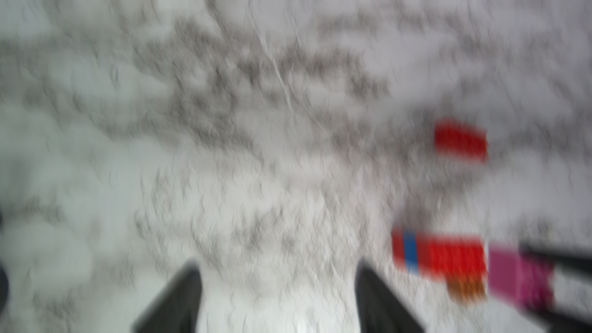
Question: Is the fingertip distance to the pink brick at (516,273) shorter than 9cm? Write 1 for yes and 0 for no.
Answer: 0

